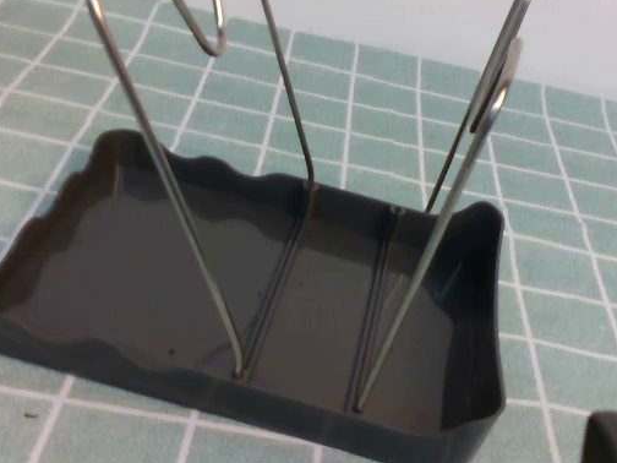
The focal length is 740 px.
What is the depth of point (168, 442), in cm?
29.5
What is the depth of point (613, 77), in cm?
64.8
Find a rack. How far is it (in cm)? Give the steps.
Position in the image: (98, 287)
Edges: (62, 184), (501, 220)
Apparent size = √((501 − 62)² + (220 − 184)²) = 440 px
True size ≈ 22.3 cm
Depth = focal length × true size / apparent size = 740 × 22.3 / 440 = 37.5 cm
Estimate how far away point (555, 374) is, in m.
0.38
